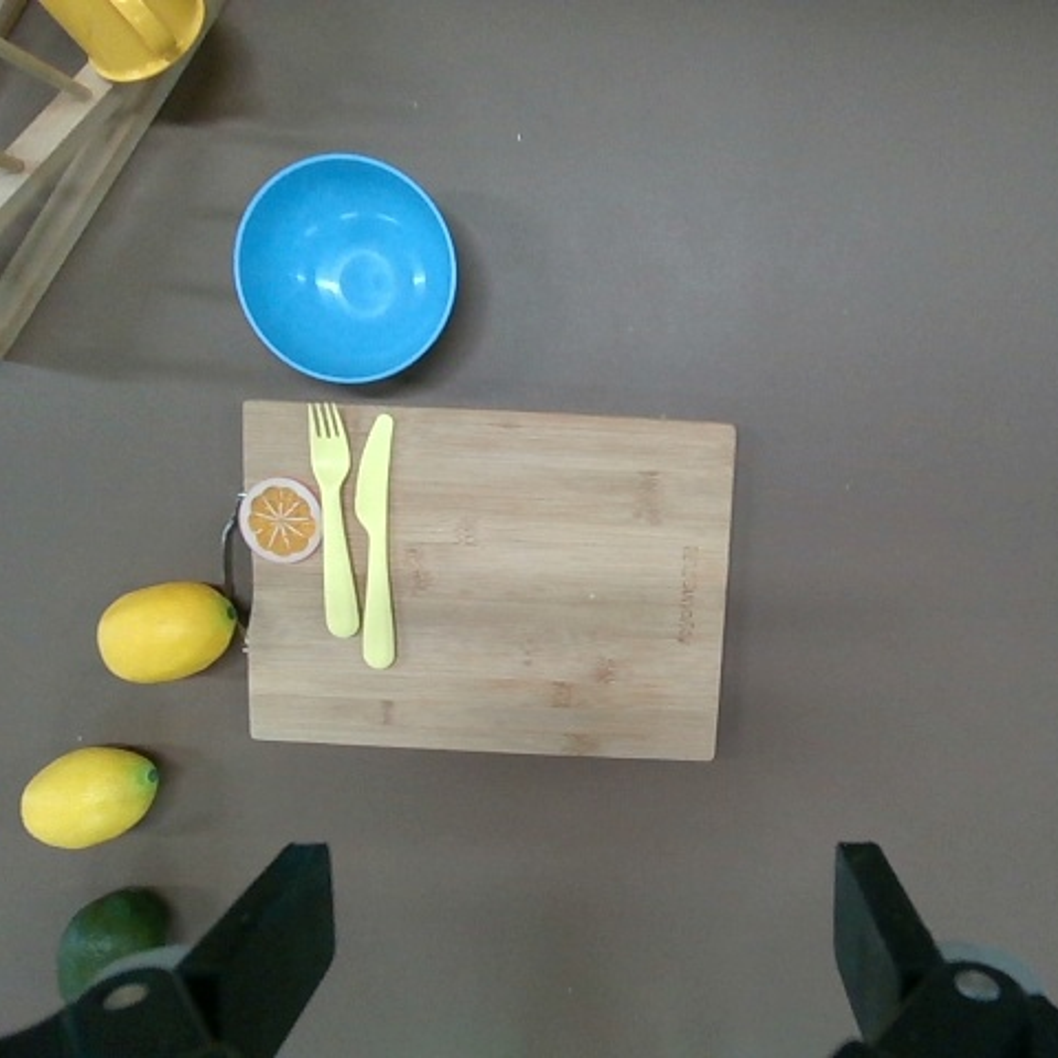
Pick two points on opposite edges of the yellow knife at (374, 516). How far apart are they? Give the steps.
Actual size ≈ 16.6 cm
Edge pixels: (374, 424), (376, 666)
Size in the image = √((376 - 374)² + (666 - 424)²) = 242 px
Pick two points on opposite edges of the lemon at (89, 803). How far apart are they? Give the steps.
Actual size ≈ 6.5 cm
Edge pixels: (89, 748), (89, 845)
Size in the image = 845 - 748 = 97 px
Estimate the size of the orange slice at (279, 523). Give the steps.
Actual size ≈ 5.5 cm
Edge pixels: (279, 479), (279, 560)
Size in the image = 560 - 479 = 81 px
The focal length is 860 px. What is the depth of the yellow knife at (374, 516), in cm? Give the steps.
Depth = focal length × actual size / size in the image = 860 × 16.6 / 242 = 59.0 cm
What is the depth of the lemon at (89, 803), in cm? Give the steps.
Depth = focal length × actual size / size in the image = 860 × 6.5 / 97 = 57.6 cm
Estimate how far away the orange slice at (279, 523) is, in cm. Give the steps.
Depth = focal length × actual size / size in the image = 860 × 5.5 / 81 = 58.4 cm
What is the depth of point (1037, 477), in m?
0.591
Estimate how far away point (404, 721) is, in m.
0.601
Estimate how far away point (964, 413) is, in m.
0.585
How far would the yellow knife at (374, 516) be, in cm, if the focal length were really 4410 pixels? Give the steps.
Depth = focal length × actual size / size in the image = 4410 × 16.6 / 242 = 302.5 cm
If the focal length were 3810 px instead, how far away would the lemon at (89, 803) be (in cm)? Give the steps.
Depth = focal length × actual size / size in the image = 3810 × 6.5 / 97 = 255.3 cm
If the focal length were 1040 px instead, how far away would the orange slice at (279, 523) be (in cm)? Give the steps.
Depth = focal length × actual size / size in the image = 1040 × 5.5 / 81 = 70.6 cm
